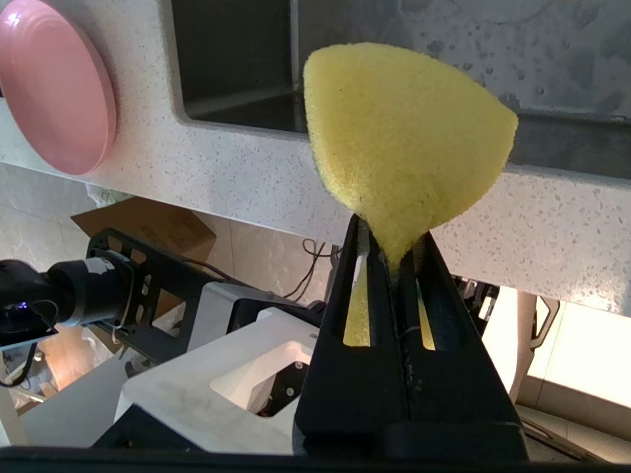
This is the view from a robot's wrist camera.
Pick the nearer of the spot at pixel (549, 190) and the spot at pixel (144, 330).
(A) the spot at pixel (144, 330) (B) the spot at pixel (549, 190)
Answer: B
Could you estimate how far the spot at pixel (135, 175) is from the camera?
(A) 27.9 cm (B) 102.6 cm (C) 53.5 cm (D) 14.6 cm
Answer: C
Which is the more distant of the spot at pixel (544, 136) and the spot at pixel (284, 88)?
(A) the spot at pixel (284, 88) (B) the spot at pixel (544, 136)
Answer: A
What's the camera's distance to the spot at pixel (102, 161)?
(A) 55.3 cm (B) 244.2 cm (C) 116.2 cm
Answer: A
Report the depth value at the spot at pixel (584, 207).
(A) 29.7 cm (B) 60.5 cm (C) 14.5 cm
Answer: A
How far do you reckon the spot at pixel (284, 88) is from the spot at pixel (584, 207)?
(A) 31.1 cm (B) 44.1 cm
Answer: B
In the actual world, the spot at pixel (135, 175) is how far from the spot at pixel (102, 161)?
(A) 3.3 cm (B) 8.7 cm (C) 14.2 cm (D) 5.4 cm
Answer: D
